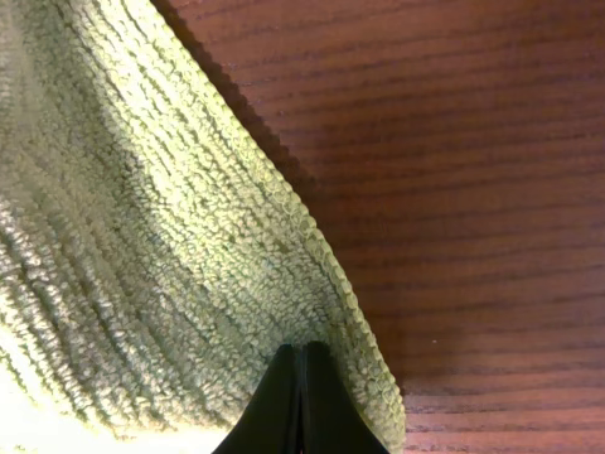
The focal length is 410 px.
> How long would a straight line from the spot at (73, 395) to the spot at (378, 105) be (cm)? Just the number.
9.5
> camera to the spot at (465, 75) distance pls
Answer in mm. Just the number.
81
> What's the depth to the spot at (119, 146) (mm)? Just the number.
88
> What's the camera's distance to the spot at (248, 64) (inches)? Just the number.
3.3
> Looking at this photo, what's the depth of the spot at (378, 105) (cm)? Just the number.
8.4
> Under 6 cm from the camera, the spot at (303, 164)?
No
